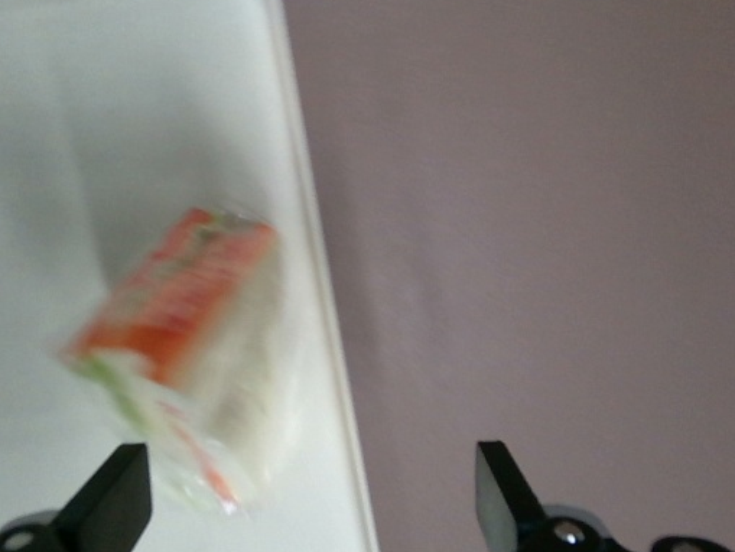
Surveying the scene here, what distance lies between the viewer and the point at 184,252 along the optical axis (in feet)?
0.750

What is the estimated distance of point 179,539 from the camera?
0.946 feet

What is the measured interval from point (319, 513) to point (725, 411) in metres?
0.238

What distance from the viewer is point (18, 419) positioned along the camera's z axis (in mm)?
271

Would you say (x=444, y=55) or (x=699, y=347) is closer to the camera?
(x=444, y=55)

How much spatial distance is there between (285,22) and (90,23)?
0.302 ft

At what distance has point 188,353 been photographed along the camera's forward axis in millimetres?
186

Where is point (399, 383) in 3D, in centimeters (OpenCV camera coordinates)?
(1.7, 5.7, 29.7)

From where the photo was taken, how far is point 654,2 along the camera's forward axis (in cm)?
29.1

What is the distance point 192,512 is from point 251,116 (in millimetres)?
203

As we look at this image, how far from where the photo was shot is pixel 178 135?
26.5 cm

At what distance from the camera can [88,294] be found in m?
0.268

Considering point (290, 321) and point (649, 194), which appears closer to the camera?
point (290, 321)

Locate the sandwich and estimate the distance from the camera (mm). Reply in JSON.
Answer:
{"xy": [195, 350], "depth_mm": 189}

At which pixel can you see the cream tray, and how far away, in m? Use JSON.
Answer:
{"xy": [15, 126], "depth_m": 0.255}

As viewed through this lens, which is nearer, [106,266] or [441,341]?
[106,266]

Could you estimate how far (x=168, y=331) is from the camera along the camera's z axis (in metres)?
0.185

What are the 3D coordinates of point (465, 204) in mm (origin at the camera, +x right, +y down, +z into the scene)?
(51, -37, 290)

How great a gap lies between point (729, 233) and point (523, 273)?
122mm
